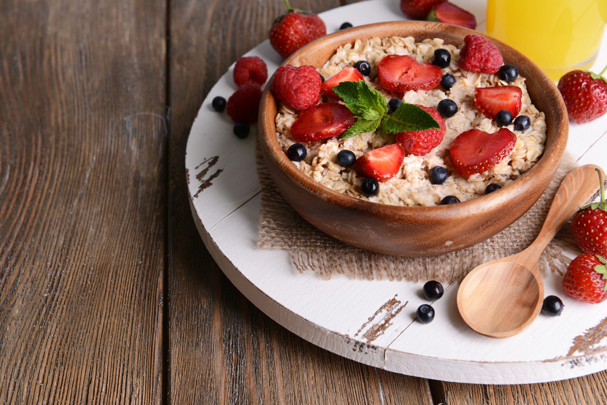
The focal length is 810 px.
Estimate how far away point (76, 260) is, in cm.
49.3
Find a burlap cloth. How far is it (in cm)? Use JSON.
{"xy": [394, 266], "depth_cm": 42.0}
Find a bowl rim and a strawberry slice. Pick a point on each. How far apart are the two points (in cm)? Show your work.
Bowl rim: at (391, 210), depth ≈ 38.1 cm
Strawberry slice: at (480, 150), depth ≈ 40.6 cm
Offset in the image plane ≈ 5.6 cm
Depth offset = 40.6 − 38.1 = 2.5 cm
Straight-line distance = √(offset in the image plane² + depth offset²) = √(5.6² + 2.5²) = 6.1 cm
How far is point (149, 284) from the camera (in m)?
0.48
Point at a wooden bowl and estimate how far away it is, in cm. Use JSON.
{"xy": [413, 220], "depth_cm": 38.1}
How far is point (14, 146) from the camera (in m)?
0.56
